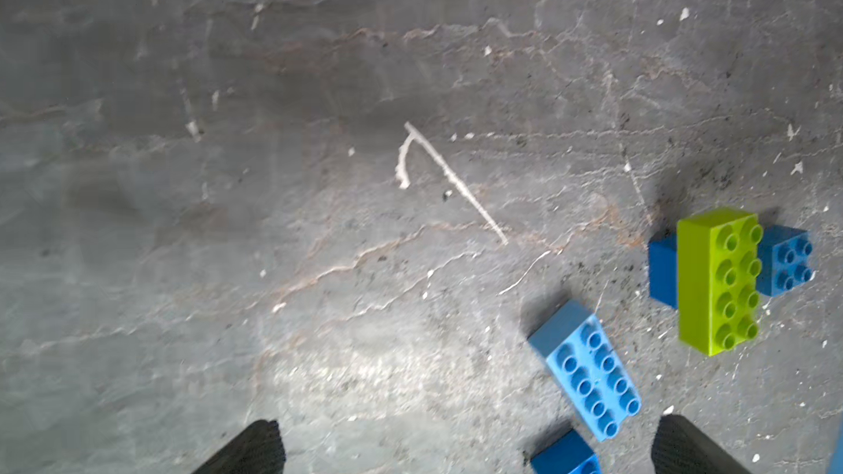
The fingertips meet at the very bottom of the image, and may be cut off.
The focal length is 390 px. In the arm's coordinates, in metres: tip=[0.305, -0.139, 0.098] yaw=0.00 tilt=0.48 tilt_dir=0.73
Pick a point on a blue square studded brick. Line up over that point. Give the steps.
Blue square studded brick: at (786, 244)
Going straight down, the gripper lands at: (398, 317)
Gap right in the picture ≈ 0.230 m
Gap up in the picture ≈ 0.018 m
Picture right, in the arm's axes = (cos(yaw), sin(yaw)) = (cos(0.00), sin(0.00)) = (1.000, 0.000)
Picture up, in the arm's axes = (-sin(yaw), cos(yaw)) = (0.000, 1.000)
Move = gap right × picture right + gap up × picture up = 0.230 × (1.000, 0.000) + 0.018 × (0.000, 1.000) = (0.230, 0.018) m
New position = tip + move = (0.305, -0.139) + (0.230, 0.018) = (0.535, -0.121) m
Distance to move = √(0.230² + 0.018²) = 0.231 m
Lined up to begin with (within 0.02 m)? 0.231 ≥ 0.02, so no
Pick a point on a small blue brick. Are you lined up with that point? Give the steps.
Small blue brick: at (570, 343)
Going straight down, the gripper lands at: (398, 317)
Gap right in the picture ≈ 0.078 m
Gap up in the picture ≈ -0.016 m
Picture right, in the arm's axes = (cos(yaw), sin(yaw)) = (cos(0.00), sin(0.00)) = (1.000, 0.000)
Picture up, in the arm's axes = (-sin(yaw), cos(yaw)) = (0.000, 1.000)
Move = gap right × picture right + gap up × picture up = 0.078 × (1.000, 0.000) + (-0.016) × (0.000, 1.000) = (0.078, -0.016) m
New position = tip + move = (0.305, -0.139) + (0.078, -0.016) = (0.383, -0.155) m
Distance to move = √(0.078² + (-0.016)²) = 0.080 m
Lined up (within 0.02 m)? 0.080 ≥ 0.02, so no
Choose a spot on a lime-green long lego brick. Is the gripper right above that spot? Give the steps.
Lime-green long lego brick: at (717, 236)
Going straight down, the gripper lands at: (398, 317)
Gap right in the picture ≈ 0.142 m
Gap up in the picture ≈ 0.032 m
Picture right, in the arm's axes = (cos(yaw), sin(yaw)) = (cos(0.00), sin(0.00)) = (1.000, 0.000)
Picture up, in the arm's axes = (-sin(yaw), cos(yaw)) = (0.000, 1.000)
Move = gap right × picture right + gap up × picture up = 0.142 × (1.000, 0.000) + 0.032 × (0.000, 1.000) = (0.142, 0.032) m
New position = tip + move = (0.305, -0.139) + (0.142, 0.032) = (0.447, -0.107) m
Distance to move = √(0.142² + 0.032²) = 0.146 m
Lined up (within 0.02 m)? 0.146 ≥ 0.02, so no
